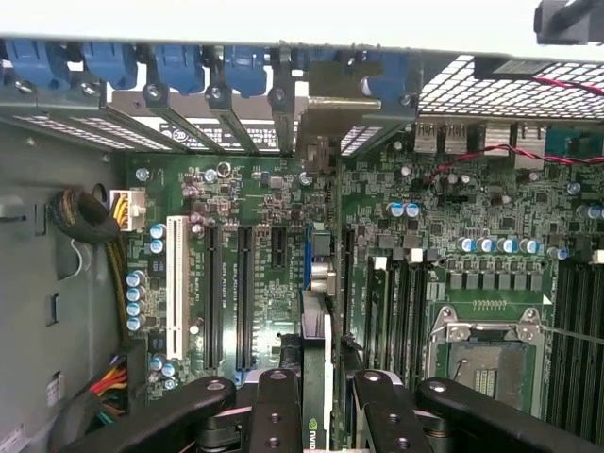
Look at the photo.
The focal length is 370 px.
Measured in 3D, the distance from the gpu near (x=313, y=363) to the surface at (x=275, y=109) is 87 mm.
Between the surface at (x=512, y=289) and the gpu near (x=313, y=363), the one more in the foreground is the gpu near (x=313, y=363).
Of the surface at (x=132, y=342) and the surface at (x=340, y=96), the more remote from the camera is the surface at (x=132, y=342).
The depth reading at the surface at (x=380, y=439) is 75 mm.
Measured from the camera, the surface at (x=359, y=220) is 233 mm away.
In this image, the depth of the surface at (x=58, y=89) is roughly 115 mm.
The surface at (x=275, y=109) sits 123 mm from the camera.
